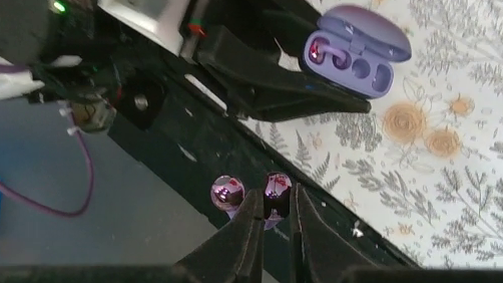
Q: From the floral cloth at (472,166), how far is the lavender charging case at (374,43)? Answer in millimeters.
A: Roughly 201 millimeters
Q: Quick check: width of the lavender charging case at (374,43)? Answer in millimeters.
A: Roughly 52 millimeters
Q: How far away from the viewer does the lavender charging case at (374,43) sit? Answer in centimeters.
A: Roughly 24.0 centimeters
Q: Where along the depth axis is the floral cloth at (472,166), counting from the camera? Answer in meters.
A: Roughly 0.374 meters
